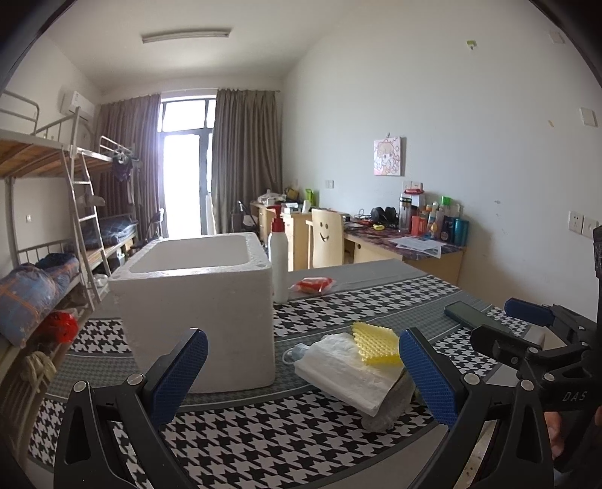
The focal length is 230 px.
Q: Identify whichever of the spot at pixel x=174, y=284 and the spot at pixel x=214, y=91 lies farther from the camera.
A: spot at pixel x=214, y=91
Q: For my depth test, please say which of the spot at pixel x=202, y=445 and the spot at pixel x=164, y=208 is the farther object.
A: spot at pixel x=164, y=208
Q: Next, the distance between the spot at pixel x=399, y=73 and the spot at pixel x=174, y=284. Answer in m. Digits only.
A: 1.919
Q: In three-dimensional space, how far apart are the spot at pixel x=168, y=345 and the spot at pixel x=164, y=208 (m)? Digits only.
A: 3.773
